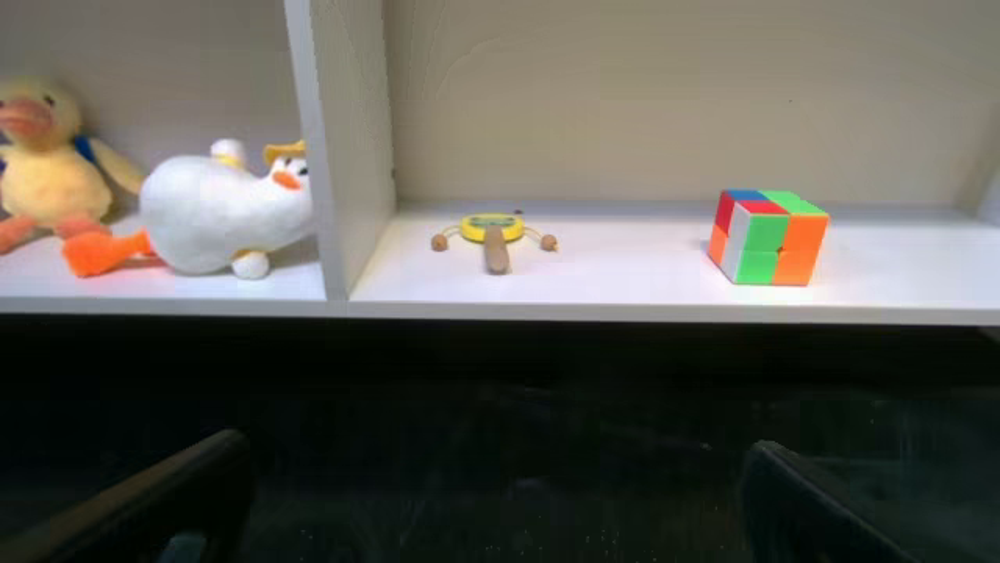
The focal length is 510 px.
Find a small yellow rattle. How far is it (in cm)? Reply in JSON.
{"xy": [496, 240], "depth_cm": 37.6}
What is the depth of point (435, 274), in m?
0.343
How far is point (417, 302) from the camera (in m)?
0.310
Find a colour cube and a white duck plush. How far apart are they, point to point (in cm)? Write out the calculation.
Colour cube: pixel (767, 235), depth ~ 31.7 cm
White duck plush: pixel (211, 211), depth ~ 30.7 cm
Difference in the image plane ~ 34.1 cm
Depth difference = 31.7 - 30.7 = 1.0 cm
Straight-line distance = sqrt(difference in the image plane**2 + depth difference**2) = sqrt(34.1**2 + 1.0**2) = 34.1 cm
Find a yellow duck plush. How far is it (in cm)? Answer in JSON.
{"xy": [38, 149], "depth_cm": 37.2}
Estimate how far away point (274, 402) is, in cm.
35.3
